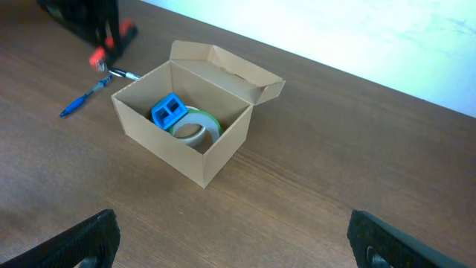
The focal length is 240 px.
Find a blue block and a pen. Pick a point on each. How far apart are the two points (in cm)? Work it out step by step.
Blue block: at (169, 110), depth: about 39.8 cm
Pen: at (78, 103), depth: about 49.3 cm
Difference across the image: about 21.6 cm
Depth difference = 49.3 - 39.8 = 9.5 cm
Distance = sqrt(difference across the image^2 + depth difference^2) = sqrt(21.6^2 + 9.5^2) = 23.6 cm
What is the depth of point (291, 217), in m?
0.399
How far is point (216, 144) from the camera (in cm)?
34.9
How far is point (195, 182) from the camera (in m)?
0.420
